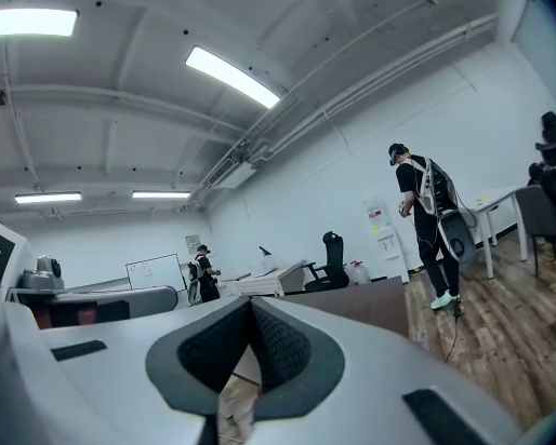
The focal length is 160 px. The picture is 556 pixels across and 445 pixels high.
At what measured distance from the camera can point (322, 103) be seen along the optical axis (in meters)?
2.45

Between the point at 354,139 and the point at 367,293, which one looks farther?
the point at 354,139

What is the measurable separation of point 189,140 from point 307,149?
222.4 cm

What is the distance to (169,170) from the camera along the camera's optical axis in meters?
3.03

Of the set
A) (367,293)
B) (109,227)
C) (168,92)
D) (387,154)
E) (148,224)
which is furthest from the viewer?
(148,224)

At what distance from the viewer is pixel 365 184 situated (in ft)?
8.03

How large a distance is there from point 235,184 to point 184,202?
1.75 meters

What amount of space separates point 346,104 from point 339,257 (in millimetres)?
2252

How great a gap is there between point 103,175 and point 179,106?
78.80 inches

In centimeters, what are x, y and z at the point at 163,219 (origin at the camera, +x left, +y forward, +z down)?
(315.7, 389.2, -6.9)

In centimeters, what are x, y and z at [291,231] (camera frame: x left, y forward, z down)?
(-27.1, 327.3, 18.3)

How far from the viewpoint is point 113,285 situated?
8.107 ft

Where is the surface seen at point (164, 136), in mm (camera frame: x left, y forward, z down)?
(1894, 2202, -1498)

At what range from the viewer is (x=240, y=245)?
416.1 centimetres

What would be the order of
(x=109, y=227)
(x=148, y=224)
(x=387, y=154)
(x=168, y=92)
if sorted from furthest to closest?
(x=148, y=224), (x=109, y=227), (x=387, y=154), (x=168, y=92)

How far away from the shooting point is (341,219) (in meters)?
2.70

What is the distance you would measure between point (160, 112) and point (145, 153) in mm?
962

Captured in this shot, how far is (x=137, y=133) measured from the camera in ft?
6.06

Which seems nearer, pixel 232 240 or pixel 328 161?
pixel 328 161

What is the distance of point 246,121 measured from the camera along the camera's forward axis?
2827mm

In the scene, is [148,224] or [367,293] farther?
[148,224]

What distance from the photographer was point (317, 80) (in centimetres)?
222.0

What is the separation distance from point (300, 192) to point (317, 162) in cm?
64.3
